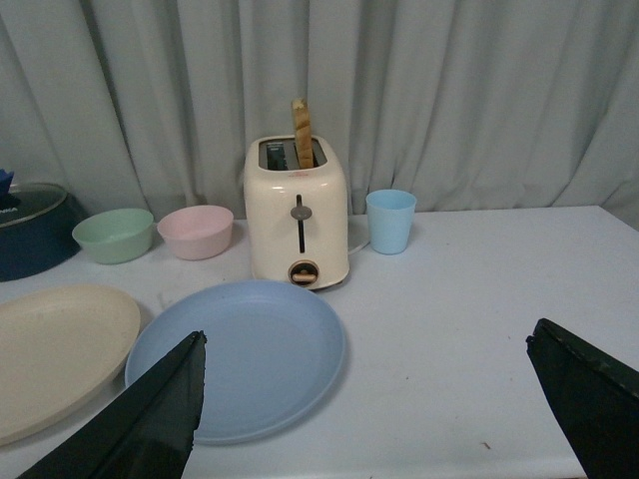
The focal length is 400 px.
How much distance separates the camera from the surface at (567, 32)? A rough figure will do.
That's 0.58 m.
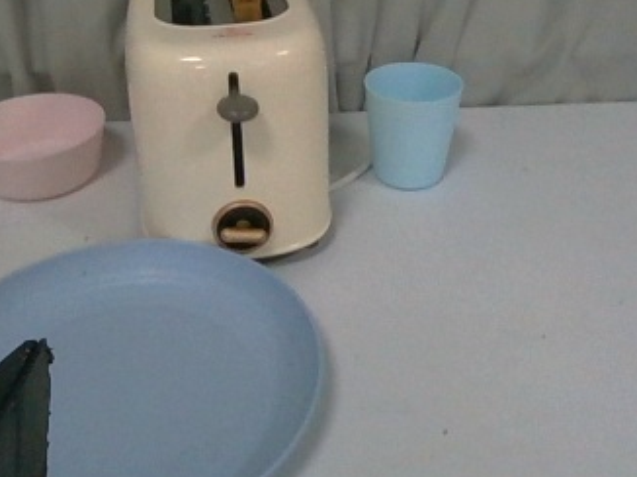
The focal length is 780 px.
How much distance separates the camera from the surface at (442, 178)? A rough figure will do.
That's 0.66 m.
